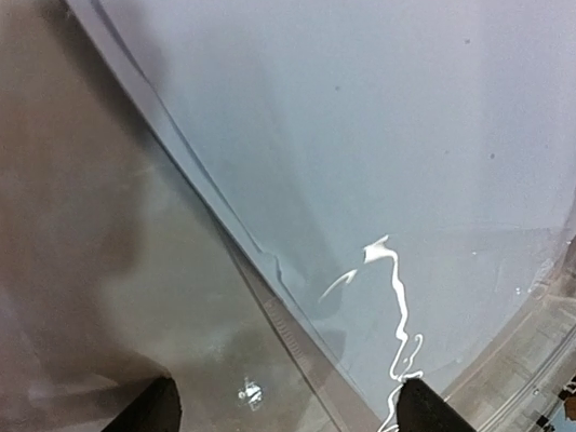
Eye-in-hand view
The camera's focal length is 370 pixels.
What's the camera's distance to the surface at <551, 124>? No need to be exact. 14 centimetres
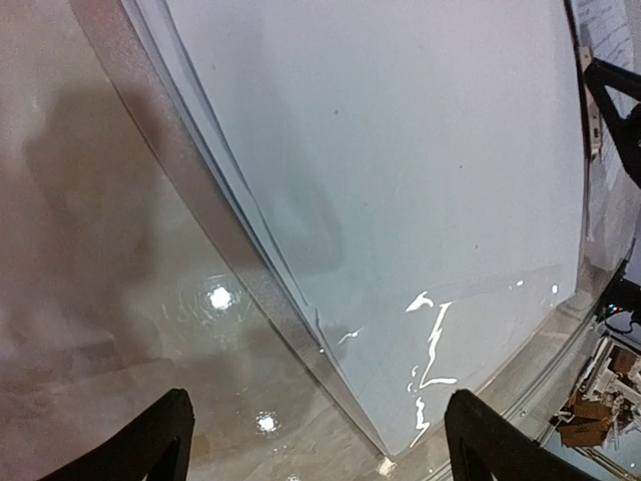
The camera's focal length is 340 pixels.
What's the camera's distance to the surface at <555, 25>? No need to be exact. 16 centimetres
